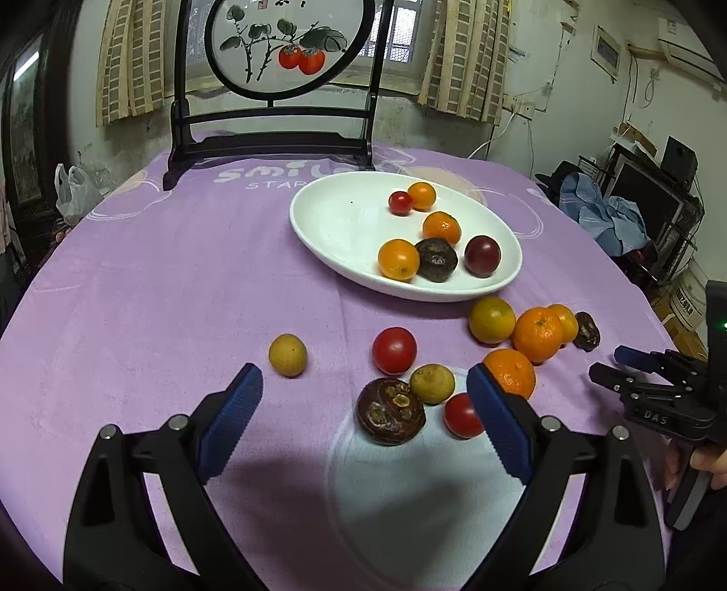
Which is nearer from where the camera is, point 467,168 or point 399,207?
point 399,207

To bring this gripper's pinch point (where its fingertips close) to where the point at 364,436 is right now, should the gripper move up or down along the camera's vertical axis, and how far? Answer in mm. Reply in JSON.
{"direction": "down", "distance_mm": 52}

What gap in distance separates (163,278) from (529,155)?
1467mm

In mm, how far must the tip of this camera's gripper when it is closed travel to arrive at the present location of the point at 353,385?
52

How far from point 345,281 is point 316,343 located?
0.069 metres

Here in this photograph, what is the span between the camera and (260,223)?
0.948 ft

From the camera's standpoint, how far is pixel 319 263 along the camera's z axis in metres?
0.255

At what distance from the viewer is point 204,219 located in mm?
285

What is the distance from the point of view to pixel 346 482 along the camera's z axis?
127 millimetres

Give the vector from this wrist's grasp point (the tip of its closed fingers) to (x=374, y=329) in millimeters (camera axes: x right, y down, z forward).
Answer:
(9, -4, 79)

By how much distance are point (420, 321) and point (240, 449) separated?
0.163 m

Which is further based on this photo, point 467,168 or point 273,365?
point 467,168

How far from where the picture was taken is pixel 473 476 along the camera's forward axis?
0.435 feet

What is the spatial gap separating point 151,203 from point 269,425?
1.166 ft

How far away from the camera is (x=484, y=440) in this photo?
0.151m

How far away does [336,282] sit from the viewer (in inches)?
9.40

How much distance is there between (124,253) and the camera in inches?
8.69

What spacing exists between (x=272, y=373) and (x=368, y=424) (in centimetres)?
7.2

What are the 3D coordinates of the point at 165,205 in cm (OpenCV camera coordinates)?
(-27.0, -11.3, 30.0)

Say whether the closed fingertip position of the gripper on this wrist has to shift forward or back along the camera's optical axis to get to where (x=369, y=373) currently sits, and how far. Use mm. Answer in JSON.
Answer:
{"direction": "forward", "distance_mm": 51}

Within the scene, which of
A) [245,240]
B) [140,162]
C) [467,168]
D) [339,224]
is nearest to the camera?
[245,240]

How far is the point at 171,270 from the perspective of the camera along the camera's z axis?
0.219 meters

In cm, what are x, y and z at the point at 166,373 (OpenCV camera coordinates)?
(-13.5, 5.8, 15.0)

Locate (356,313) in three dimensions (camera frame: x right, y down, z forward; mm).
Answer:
(-5, 20, 218)

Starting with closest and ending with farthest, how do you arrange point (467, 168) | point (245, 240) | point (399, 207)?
point (245, 240), point (399, 207), point (467, 168)

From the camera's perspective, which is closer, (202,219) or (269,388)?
(269,388)

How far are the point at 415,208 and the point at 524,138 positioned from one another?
1127 millimetres
